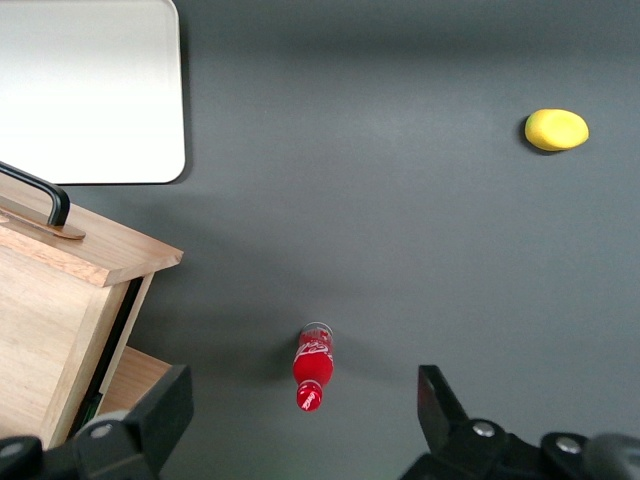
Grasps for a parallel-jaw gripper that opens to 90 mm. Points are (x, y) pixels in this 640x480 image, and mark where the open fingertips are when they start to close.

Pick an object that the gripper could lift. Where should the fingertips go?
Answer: [[550, 158], [556, 106]]

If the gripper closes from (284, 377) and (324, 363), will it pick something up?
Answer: No

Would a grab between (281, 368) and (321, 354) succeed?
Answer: No

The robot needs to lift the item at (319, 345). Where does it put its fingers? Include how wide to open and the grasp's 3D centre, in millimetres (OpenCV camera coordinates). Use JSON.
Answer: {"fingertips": [[284, 384], [335, 381]], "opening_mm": 59, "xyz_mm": [-17, 167, 450]}

